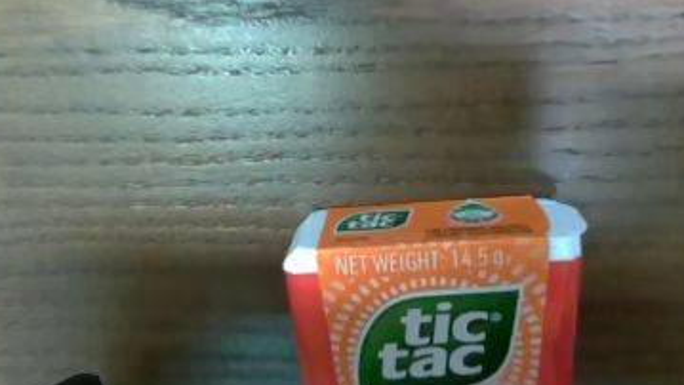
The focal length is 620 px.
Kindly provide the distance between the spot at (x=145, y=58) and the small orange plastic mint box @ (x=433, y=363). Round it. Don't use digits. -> six centimetres
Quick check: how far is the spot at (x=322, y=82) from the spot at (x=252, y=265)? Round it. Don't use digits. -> three centimetres
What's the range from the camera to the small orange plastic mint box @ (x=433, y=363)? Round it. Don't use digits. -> eight centimetres
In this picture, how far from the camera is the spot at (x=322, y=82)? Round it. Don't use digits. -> nine centimetres
